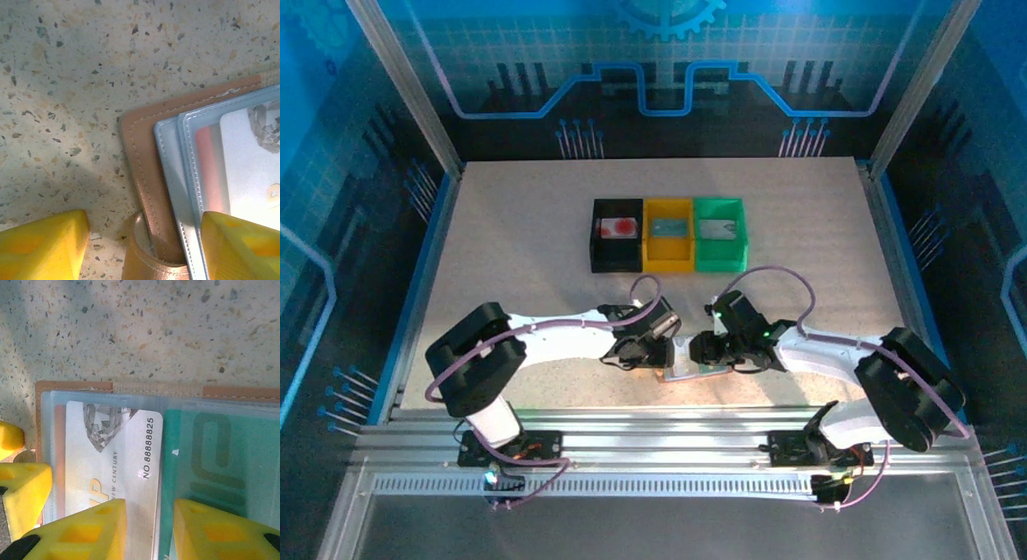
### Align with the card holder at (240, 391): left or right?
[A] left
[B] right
[B]

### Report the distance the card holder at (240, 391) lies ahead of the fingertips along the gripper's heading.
10 mm

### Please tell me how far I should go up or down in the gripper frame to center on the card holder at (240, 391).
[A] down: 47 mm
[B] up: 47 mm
[B]

